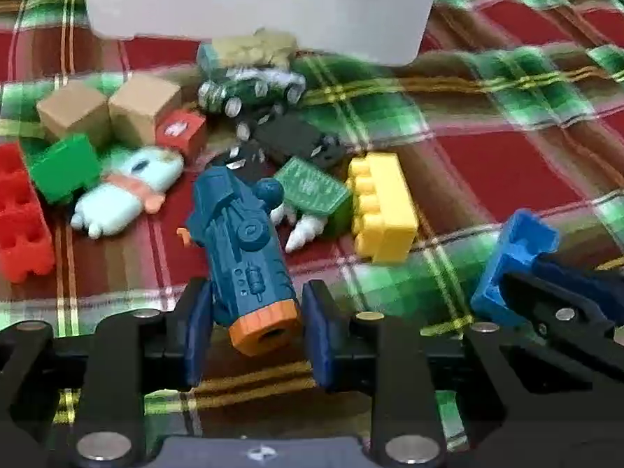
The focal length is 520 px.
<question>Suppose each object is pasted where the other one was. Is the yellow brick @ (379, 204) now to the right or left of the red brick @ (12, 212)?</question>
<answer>left</answer>
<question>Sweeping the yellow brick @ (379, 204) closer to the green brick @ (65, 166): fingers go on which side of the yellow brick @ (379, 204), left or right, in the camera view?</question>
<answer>right</answer>
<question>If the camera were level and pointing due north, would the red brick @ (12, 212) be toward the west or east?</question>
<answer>west</answer>
